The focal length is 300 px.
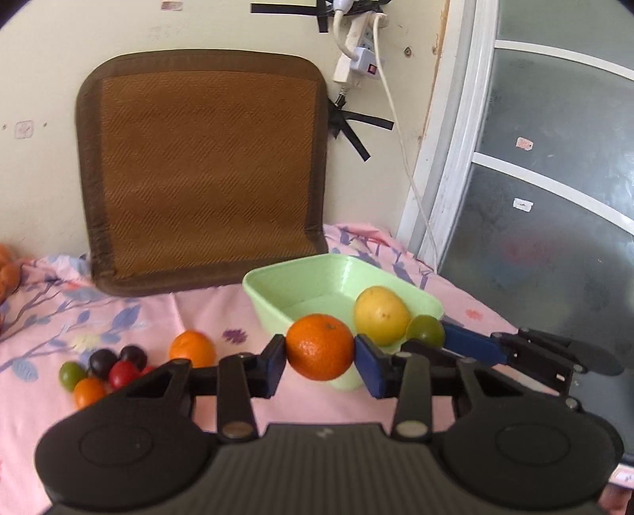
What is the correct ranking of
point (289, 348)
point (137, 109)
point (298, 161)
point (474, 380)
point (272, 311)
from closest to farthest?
point (474, 380)
point (289, 348)
point (272, 311)
point (137, 109)
point (298, 161)

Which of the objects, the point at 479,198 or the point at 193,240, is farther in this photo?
the point at 479,198

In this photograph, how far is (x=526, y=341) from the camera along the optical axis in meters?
0.15

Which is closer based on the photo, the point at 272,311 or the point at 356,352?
the point at 356,352

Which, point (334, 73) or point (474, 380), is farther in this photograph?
point (334, 73)

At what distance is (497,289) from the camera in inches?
20.89

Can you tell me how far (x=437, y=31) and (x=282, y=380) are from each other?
0.76 m

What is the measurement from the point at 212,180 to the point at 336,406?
13.25 inches

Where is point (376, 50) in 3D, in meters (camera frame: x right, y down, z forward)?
(0.076, -0.323, 0.336)

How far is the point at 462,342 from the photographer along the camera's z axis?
179mm

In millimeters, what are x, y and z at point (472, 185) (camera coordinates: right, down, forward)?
(308, -181, 543)

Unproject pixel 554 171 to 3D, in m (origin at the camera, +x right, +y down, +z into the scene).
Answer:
(0.412, -0.181, 0.387)

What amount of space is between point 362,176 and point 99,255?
491 millimetres

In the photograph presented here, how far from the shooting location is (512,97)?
1.378 ft

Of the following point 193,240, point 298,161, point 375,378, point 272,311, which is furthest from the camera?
point 298,161

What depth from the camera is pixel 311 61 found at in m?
0.39

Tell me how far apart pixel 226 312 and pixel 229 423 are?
0.27m

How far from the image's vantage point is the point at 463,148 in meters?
0.53

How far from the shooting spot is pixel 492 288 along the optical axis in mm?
540

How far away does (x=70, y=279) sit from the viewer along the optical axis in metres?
0.29

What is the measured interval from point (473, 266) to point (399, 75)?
1.411 feet

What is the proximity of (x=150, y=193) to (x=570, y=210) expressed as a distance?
2.203 ft

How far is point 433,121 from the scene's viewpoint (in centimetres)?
57.2
